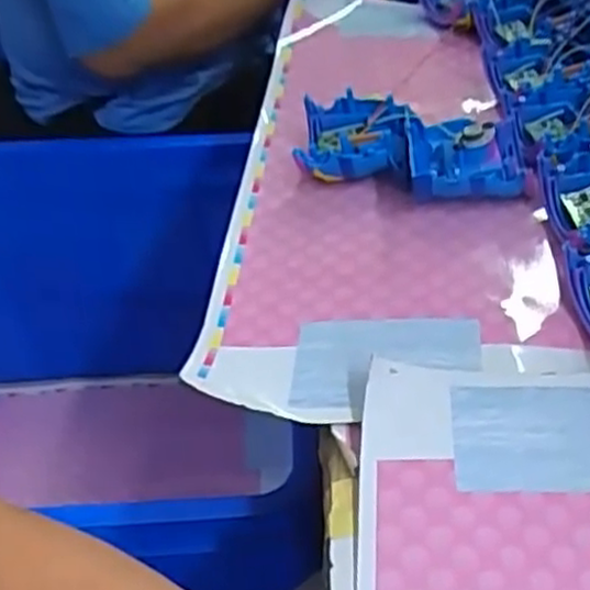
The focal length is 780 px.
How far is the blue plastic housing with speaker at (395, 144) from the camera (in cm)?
57.5
